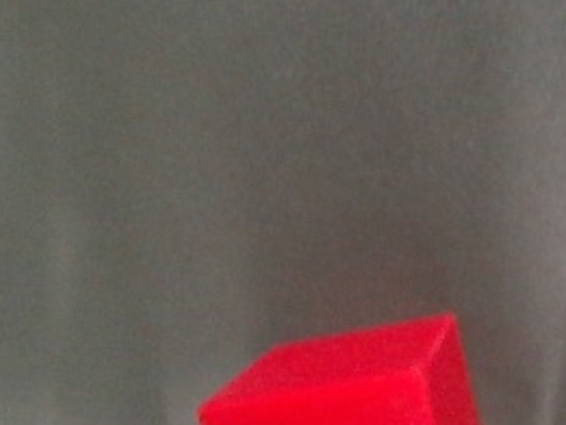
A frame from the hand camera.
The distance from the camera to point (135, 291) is 16.9 cm.
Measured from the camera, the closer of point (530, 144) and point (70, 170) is point (530, 144).
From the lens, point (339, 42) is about 15.3 cm away.
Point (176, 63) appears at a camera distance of 16.2 cm.
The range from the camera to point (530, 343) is 14.8 cm.
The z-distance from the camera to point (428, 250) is 15.2 cm.
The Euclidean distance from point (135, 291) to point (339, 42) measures 6.2 cm.
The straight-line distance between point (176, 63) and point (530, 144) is 6.7 cm.
